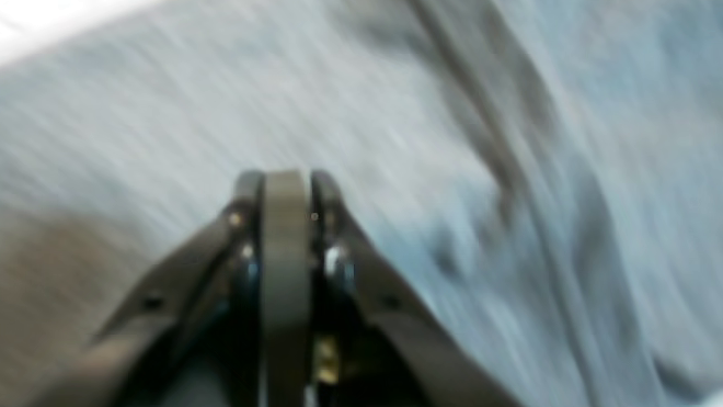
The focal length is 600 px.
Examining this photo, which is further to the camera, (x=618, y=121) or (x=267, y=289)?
(x=618, y=121)

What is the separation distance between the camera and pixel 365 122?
0.217 metres

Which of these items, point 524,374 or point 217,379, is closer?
point 217,379

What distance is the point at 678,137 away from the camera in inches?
9.47

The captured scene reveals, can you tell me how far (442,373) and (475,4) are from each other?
19.2 centimetres

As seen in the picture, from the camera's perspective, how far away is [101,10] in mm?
213

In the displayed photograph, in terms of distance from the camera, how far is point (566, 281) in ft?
0.705

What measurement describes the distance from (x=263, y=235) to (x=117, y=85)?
0.439 ft

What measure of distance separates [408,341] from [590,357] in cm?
15.1

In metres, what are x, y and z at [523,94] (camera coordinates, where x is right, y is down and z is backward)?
(0.057, -0.039, -0.231)

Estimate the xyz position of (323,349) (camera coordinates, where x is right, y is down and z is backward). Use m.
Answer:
(-0.007, 0.025, -0.099)

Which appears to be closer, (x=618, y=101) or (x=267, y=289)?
(x=267, y=289)

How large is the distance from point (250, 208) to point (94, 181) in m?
0.113

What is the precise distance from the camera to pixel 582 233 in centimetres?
22.1

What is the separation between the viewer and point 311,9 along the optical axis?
22.8 cm

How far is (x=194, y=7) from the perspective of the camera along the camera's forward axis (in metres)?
0.220

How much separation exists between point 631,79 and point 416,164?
3.60 inches

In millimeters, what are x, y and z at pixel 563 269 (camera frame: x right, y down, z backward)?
(68, 23, -216)

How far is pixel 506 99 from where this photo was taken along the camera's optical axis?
9.03 inches

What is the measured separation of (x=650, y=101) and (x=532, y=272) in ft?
0.273

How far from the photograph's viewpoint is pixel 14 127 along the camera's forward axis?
0.633 feet
